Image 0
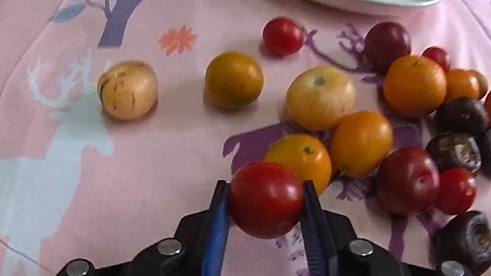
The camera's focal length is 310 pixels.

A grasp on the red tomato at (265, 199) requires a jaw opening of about 1.1 inches.
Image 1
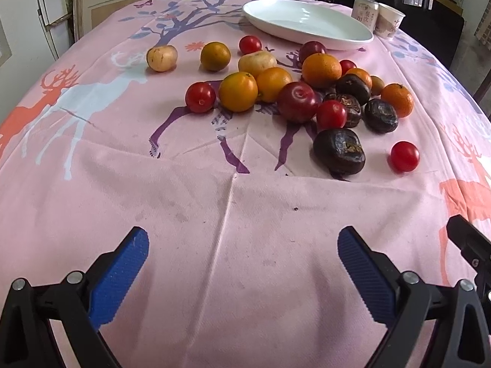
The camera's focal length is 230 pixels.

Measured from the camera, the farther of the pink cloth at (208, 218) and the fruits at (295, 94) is the fruits.
